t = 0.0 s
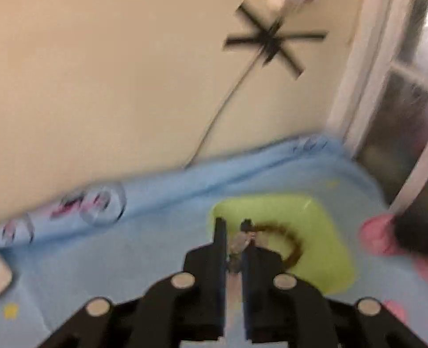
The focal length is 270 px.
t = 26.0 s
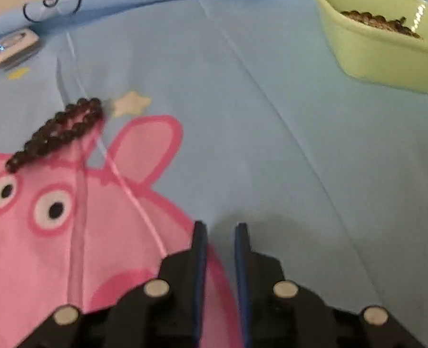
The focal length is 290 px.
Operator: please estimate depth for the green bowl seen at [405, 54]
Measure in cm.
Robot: It's 16.9 centimeters away.
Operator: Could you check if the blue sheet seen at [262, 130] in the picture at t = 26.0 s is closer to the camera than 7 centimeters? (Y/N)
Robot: N
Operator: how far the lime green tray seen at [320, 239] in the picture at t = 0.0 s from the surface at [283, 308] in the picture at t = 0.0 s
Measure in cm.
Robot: Around 33.1 centimeters.
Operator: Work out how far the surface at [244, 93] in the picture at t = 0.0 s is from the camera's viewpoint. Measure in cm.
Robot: Its depth is about 44.0 centimeters.
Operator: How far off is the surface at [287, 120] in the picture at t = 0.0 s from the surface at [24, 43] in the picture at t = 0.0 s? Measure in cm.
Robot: 47.8 centimeters
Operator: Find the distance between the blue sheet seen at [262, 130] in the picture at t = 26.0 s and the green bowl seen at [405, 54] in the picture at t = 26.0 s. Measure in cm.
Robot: roughly 12.6 centimeters
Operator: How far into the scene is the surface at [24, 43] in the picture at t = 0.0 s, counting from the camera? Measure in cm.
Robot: The surface at [24, 43] in the picture at t = 0.0 s sits about 22.6 centimeters away.
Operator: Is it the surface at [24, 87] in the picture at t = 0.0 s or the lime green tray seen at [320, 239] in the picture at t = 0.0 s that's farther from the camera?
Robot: That's the lime green tray seen at [320, 239] in the picture at t = 0.0 s.
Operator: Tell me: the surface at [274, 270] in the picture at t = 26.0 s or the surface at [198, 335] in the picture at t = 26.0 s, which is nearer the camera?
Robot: The surface at [198, 335] in the picture at t = 26.0 s is in front.
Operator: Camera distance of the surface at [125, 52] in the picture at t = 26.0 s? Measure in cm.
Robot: 23.6 centimeters.
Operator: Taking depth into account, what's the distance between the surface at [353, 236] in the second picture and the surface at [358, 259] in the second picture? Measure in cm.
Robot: Roughly 1.3 centimeters in a straight line.
